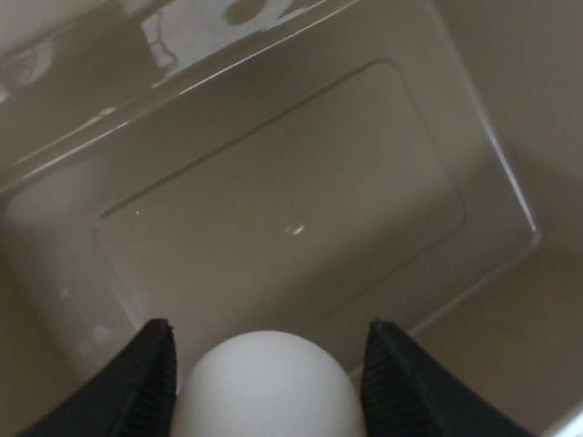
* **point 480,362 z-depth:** 26.1 cm
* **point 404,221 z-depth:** 29.6 cm
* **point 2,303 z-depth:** 20.9 cm
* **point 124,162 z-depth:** 24.9 cm
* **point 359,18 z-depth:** 28.5 cm
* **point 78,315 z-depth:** 24.5 cm
